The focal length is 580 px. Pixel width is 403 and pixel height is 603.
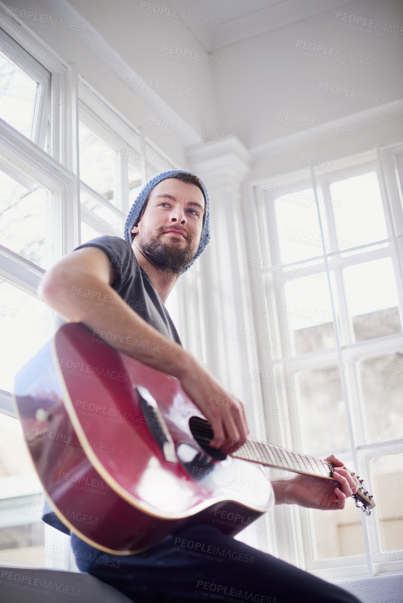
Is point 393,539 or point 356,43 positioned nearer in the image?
point 393,539

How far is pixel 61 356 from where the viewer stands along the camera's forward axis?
1104mm

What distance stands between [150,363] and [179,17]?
2628 millimetres

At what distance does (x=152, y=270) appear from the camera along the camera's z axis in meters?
1.84

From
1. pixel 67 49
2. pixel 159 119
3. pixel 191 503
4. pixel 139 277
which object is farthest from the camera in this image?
pixel 159 119

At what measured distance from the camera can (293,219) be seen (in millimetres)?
3127

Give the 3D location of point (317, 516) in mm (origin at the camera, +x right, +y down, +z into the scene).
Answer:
(529, 982, 2635)

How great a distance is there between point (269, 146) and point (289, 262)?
0.67 metres

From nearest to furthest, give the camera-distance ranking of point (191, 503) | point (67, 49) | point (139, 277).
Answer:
point (191, 503) < point (139, 277) < point (67, 49)

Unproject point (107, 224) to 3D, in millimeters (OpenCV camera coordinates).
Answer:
(-395, -322, 2424)

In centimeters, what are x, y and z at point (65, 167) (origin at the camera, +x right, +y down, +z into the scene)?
(-52, -51, 219)

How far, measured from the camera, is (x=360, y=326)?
280 centimetres

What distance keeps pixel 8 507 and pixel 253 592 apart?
804mm

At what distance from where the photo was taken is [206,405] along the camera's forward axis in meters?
1.21

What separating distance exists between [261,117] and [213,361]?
4.70 ft

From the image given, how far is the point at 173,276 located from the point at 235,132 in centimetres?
172

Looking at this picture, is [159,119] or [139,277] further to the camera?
[159,119]

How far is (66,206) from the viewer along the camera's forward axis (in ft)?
7.06

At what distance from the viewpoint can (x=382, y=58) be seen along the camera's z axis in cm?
305

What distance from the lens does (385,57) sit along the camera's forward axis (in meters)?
3.05

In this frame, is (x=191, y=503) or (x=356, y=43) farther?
(x=356, y=43)

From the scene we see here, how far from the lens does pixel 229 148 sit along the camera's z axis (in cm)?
308

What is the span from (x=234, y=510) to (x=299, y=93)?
2.54 metres
